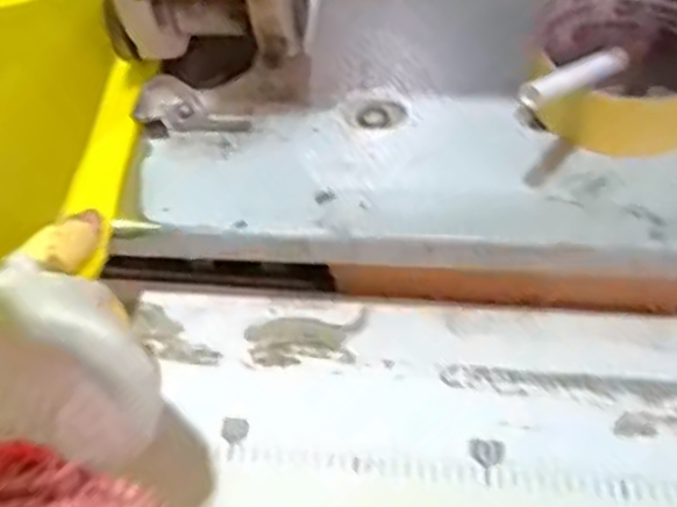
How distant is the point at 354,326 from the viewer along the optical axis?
368 mm

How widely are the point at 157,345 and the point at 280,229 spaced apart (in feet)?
0.267

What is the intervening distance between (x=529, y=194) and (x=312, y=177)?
89 mm

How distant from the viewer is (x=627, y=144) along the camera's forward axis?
13.60 inches

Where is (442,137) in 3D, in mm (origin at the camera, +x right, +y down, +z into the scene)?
(45, -50, 362)

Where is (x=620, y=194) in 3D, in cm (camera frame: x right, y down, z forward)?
(11.2, -2.3, 33.4)

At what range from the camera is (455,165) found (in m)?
0.352

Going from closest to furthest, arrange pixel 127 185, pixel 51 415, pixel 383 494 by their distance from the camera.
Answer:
pixel 51 415
pixel 383 494
pixel 127 185

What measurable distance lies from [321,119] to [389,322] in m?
0.095

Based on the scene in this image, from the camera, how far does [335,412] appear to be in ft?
1.127

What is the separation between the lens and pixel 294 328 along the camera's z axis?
367mm

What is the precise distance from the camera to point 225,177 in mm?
356

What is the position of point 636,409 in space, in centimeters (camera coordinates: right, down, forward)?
(11.8, 6.2, 33.7)

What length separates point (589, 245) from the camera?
1.057 ft

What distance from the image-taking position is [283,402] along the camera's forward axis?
34.8 centimetres

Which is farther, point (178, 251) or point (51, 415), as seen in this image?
point (178, 251)

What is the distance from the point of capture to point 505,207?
33.7cm

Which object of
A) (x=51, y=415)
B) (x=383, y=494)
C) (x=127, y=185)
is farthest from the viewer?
(x=127, y=185)

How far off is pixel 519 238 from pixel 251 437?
133 mm

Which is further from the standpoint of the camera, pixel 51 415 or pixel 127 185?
pixel 127 185

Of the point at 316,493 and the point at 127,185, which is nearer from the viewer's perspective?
the point at 316,493

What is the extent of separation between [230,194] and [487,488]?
6.10 inches

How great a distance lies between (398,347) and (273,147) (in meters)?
0.102
